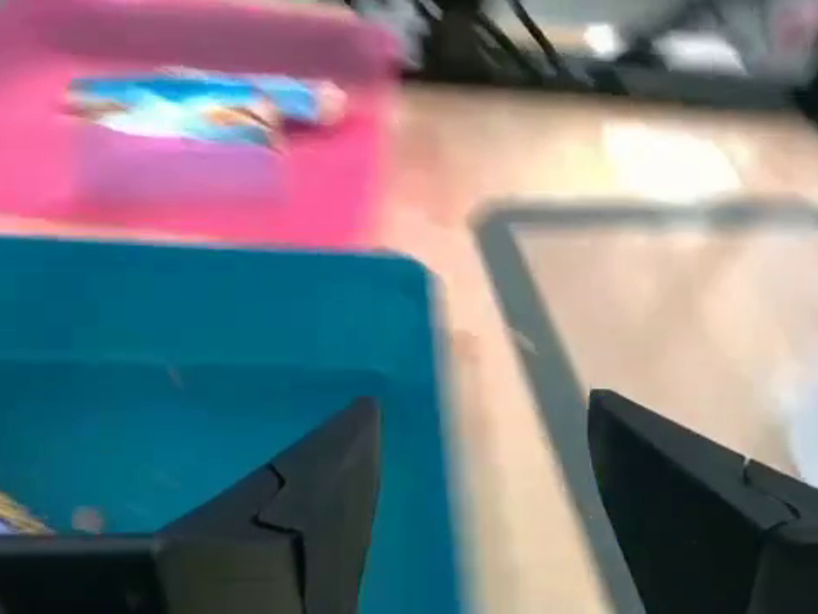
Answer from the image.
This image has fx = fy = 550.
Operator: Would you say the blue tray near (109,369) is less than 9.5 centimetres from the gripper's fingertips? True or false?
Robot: false
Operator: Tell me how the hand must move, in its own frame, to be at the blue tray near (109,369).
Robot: left 16.2 centimetres, down 5.8 centimetres, forward 13.7 centimetres
